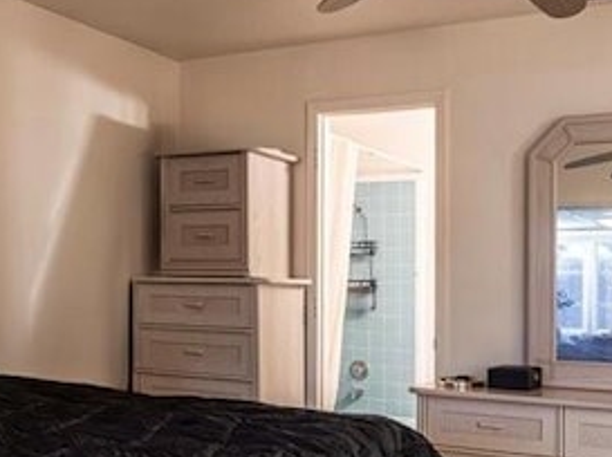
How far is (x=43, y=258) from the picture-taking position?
4.15 meters

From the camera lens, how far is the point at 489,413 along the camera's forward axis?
3.85 metres

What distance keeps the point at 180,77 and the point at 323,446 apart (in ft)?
10.9

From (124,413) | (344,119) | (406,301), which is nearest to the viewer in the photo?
(124,413)

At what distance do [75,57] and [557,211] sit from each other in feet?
7.60

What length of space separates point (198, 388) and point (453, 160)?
162 cm

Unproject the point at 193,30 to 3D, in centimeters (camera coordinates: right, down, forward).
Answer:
(-55, -95, 456)

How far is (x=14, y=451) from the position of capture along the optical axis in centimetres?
189

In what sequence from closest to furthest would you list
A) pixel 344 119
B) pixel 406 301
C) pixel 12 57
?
pixel 12 57
pixel 344 119
pixel 406 301

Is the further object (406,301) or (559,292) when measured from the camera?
(406,301)

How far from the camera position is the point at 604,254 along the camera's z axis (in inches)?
161

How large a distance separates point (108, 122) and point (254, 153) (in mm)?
756

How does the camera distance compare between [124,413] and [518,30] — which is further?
[518,30]

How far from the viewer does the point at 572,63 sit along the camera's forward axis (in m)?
4.28

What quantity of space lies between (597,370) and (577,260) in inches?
19.0

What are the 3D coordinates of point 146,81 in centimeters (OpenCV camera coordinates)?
(-85, -77, 495)

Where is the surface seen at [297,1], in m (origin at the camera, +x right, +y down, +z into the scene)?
(-0.05, -0.97, 4.13)

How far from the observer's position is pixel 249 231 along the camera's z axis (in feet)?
14.6

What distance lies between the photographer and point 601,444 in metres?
3.63

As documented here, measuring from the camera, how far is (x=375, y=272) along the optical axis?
667 cm

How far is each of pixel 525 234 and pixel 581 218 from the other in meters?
0.25

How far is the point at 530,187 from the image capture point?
4275 millimetres

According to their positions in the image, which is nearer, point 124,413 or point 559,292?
point 124,413
